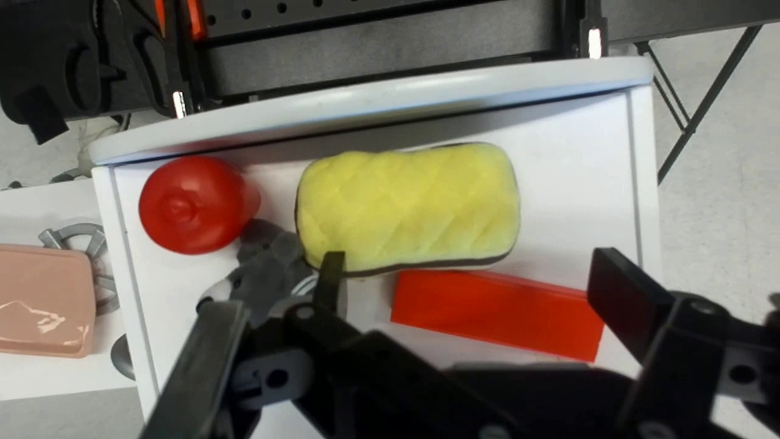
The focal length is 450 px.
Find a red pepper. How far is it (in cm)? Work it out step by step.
Location: (188, 203)
Opposite edges: (156, 243), (233, 167)
Size in pixels = sqrt((233 - 156)^2 + (243 - 167)^2) = 108 px
True size ≈ 4.1 cm
Depth = focal length * true size / size in pixels = 450 * 4.1 / 108 = 17.1 cm
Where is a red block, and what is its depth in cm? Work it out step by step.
Location: (496, 314)
Opposite edges: (394, 288), (602, 329)
Size in pixels = sqrt((602 - 394)^2 + (329 - 288)^2) = 212 px
True size ≈ 9.1 cm
Depth = focal length * true size / size in pixels = 450 * 9.1 / 212 = 19.3 cm
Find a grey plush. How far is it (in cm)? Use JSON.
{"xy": [265, 267], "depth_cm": 16.6}
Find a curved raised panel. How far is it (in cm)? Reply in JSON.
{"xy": [378, 109], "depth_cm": 15.5}
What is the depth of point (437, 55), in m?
0.326
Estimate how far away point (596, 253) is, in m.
0.157
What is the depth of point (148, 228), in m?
0.170
